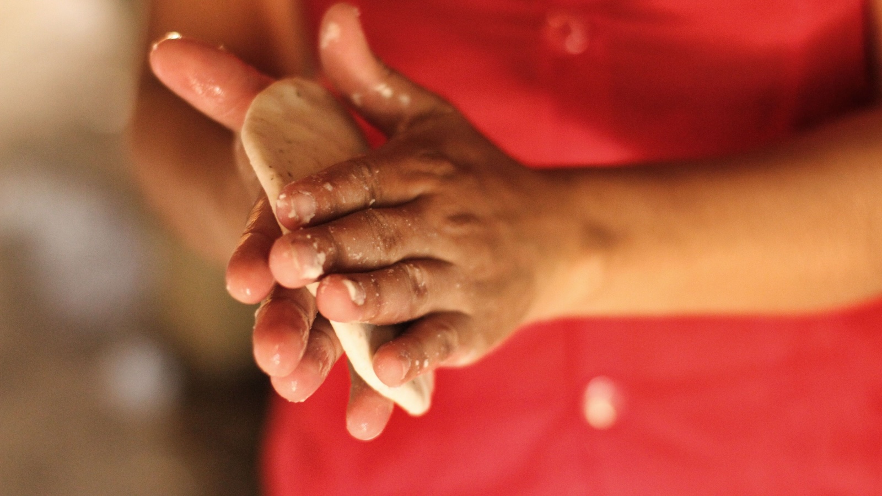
Could you work out the distance between pixel (825, 37) and the shirt button seen at (602, 403)? Tell me briefly.
Answer:
They're about 18.2 cm apart.
Could you work out the distance between pixel (831, 240) and pixel (537, 243)? Tell me briefly.
Answer:
They're about 11.2 cm apart.
Pixel (831, 240) and the shirt button seen at (602, 403): which of them is farther from the lens? Tell me briefly.
Answer:
The shirt button seen at (602, 403) is further.
Quick one: pixel (537, 243) or pixel (825, 37), which is farther out from the camera? Tell me briefly.
Answer:
That would be pixel (825, 37).
Given 10 cm, is pixel (763, 83) nearer the camera than that?
Answer:
No.
